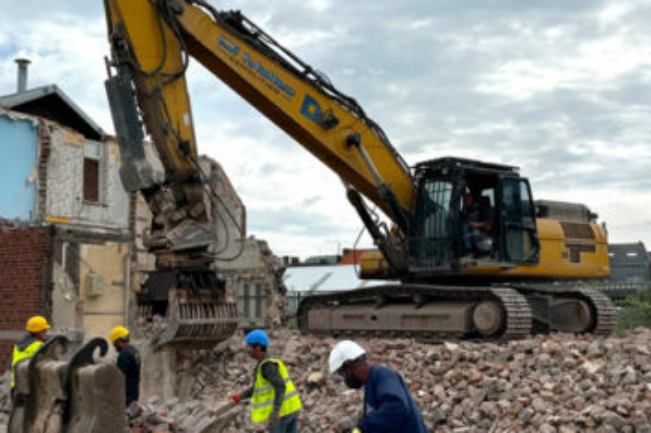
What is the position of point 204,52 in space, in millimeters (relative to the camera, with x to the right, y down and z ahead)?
(-1758, -2378, 11742)

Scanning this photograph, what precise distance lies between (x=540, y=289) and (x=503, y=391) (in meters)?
4.95

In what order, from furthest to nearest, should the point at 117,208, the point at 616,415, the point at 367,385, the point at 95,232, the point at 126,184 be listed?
the point at 117,208 → the point at 95,232 → the point at 126,184 → the point at 616,415 → the point at 367,385

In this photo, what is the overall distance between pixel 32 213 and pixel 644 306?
17.0 metres

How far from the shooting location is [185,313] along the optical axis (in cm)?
1142

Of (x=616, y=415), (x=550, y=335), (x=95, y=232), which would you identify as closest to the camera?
(x=616, y=415)

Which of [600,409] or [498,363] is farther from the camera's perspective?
[498,363]

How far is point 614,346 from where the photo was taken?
35.1 ft

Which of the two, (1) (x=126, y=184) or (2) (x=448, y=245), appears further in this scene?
(2) (x=448, y=245)

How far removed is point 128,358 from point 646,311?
16.9 m

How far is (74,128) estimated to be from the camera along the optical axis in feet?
84.6

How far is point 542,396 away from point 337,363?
459 cm

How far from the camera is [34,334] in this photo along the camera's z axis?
371 inches

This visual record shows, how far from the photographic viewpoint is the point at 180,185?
11.0m

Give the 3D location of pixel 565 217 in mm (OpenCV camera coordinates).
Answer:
(4457, 13, 15903)

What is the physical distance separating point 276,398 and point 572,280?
8.26m

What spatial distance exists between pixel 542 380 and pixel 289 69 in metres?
5.79

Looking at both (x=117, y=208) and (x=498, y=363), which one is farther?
(x=117, y=208)

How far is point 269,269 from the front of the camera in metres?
25.4

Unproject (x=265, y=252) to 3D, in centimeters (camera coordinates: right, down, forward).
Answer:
(-189, 112, 2552)

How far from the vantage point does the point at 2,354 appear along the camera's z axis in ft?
49.0

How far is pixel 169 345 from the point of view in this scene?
1168cm

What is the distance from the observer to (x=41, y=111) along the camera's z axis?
79.4 ft
